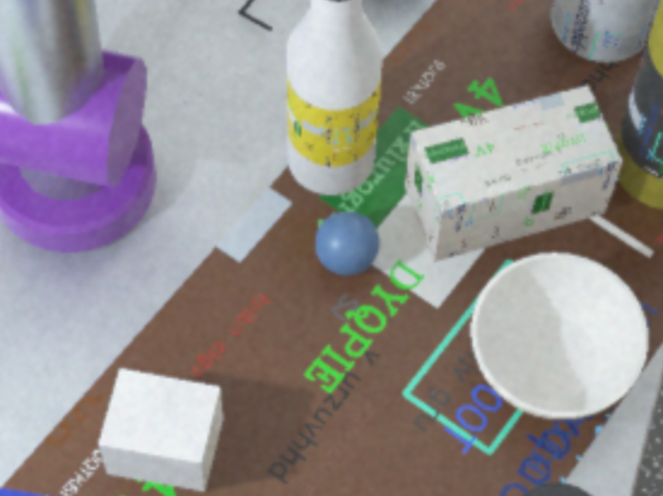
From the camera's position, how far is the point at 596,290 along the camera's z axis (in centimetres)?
116.7

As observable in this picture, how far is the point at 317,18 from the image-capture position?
3.495 ft

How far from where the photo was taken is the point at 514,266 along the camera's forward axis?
1153mm

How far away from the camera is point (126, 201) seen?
1.183 m

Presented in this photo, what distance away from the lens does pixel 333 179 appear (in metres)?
1.206

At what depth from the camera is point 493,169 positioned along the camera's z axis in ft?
3.771

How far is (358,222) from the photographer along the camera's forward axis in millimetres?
1171

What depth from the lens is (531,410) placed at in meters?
1.108

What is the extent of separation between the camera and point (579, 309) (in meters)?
1.178
